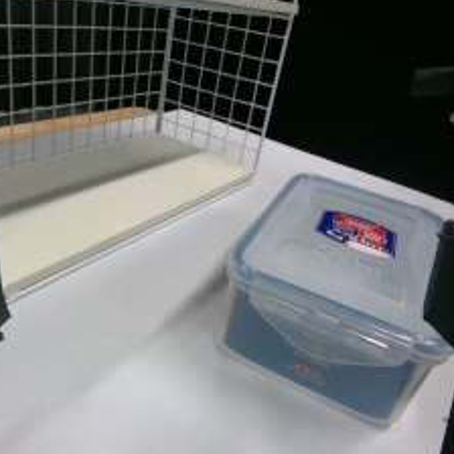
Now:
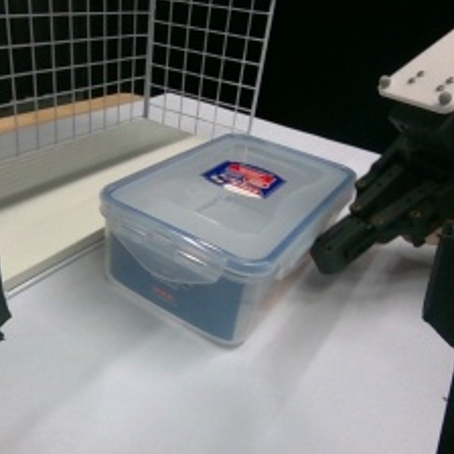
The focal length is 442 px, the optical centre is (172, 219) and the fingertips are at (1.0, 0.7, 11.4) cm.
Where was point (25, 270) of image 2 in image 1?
[38, 271]
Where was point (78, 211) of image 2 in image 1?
[91, 218]
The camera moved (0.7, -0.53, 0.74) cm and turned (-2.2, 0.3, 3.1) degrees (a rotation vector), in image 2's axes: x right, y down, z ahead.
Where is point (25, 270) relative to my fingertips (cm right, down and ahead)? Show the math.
Match in image 1: (38, 271)
Lens distortion: small
Without the rotation = (38, 271) rotated by (2.2, -0.3, -3.1) degrees = (39, 261)
Parallax in x = 39 − 25 = 14 px
Pixels from centre = 39 − 172 = -133 px
Depth = (focal length × move right − pixels from centre × move ahead) ÷ parallax = (442 × 0.7 − (-133) × 0.74) ÷ 14 = (309.4 − (-98.42)) ÷ 14 = 407.82 ÷ 14 = 29.1 cm
Right of the camera = (x − centre x) × depth ÷ focal length = (25 − 172) × 29.1 ÷ 442 = -9.7 cm
Down from the camera = (y − centre y) × depth ÷ focal length = (270 − 219) × 29.1 ÷ 442 = 3.4 cm
From the fingertips = (right, down, depth) − fingertips = (-9.7, 3.4, 29.1) − (1.0, 0.7, 11.4) = (-10.7, 2.7, 17.7) cm
Between the fingers? no
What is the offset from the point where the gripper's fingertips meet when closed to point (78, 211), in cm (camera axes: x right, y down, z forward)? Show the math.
Match in image 1: (91, 218)
Lens distortion: small
Without the rotation = (91, 218) rotated by (2.2, -0.3, -3.1) degrees = (88, 205)
Parallax in x = 88 − 78 = 10 px
Pixels from centre = 88 − 172 = -84 px
Depth = (focal length × move right − pixels from centre × move ahead) ÷ parallax = (442 × 0.7 − (-84) × 0.74) ÷ 10 = (309.4 − (-62.16)) ÷ 10 = 371.56 ÷ 10 = 37.2 cm
Right of the camera = (x − centre x) × depth ÷ focal length = (78 − 172) × 37.2 ÷ 442 = -7.9 cm
Down from the camera = (y − centre y) × depth ÷ focal length = (211 − 219) × 37.2 ÷ 442 = -0.7 cm
From the fingertips = (right, down, depth) − fingertips = (-7.9, -0.7, 37.2) − (1.0, 0.7, 11.4) = (-8.9, -1.4, 25.8) cm
Between the fingers? no
